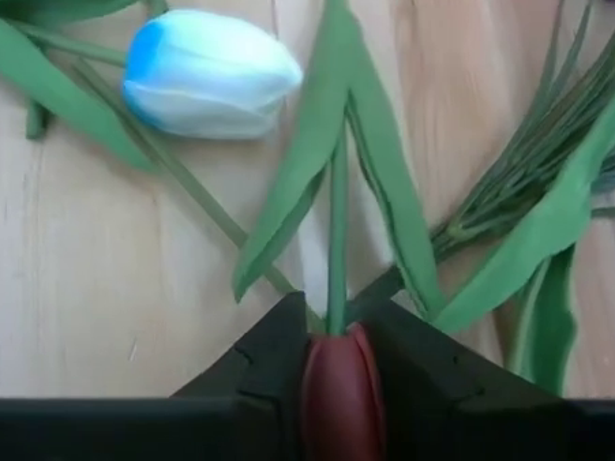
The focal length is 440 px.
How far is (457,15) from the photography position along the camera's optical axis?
0.174 meters

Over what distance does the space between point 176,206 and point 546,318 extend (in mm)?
119

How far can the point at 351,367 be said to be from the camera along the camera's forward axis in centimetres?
8.7

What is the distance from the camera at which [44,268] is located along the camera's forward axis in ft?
0.411

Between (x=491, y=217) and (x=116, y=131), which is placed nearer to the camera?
(x=116, y=131)

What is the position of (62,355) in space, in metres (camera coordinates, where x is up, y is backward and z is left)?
(-0.035, -0.122, 0.069)

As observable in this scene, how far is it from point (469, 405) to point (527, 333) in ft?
0.306

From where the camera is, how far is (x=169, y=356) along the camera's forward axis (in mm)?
128

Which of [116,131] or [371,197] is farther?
[371,197]

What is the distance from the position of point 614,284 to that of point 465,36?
108mm

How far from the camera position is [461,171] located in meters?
0.160

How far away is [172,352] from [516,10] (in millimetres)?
183

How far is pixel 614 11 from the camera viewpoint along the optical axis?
0.189 m

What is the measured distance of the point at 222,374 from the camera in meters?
0.065

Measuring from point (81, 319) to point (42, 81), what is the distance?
0.070 m

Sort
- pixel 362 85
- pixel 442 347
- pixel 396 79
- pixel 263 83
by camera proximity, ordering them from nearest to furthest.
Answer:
pixel 442 347 < pixel 263 83 < pixel 362 85 < pixel 396 79

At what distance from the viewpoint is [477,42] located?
17.4 cm

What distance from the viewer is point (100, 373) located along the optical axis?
0.403ft

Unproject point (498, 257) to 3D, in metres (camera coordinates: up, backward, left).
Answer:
(-0.007, -0.126, -0.053)

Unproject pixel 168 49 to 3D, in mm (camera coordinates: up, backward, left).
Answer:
(48, -115, 37)

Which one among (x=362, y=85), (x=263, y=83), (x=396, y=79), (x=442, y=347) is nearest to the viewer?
(x=442, y=347)

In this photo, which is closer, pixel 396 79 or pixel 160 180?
pixel 160 180
